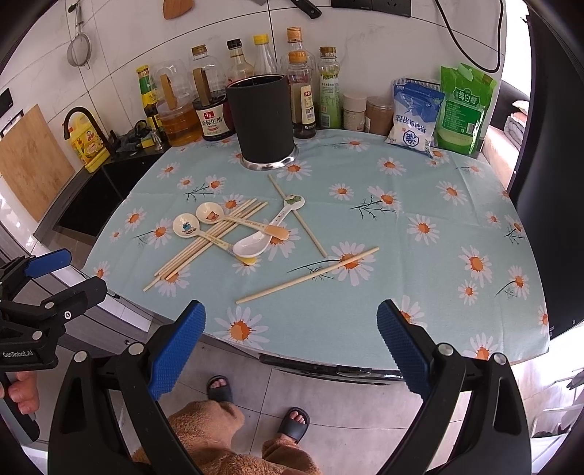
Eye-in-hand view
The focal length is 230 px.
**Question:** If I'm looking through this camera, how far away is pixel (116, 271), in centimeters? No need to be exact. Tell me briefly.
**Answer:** In camera coordinates, pixel (116, 271) has a depth of 30 centimeters.

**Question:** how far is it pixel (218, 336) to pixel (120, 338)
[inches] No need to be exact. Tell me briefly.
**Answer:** The actual distance between pixel (218, 336) and pixel (120, 338) is close to 43 inches.

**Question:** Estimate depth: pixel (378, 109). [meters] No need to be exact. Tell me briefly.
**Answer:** The z-distance from the camera to pixel (378, 109) is 0.40 meters.

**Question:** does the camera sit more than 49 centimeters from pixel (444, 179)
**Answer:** No.

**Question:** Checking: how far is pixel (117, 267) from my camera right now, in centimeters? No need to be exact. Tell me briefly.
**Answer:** The distance between the lens and pixel (117, 267) is 31 centimeters.

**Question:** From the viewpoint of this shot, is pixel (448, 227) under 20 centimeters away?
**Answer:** No.

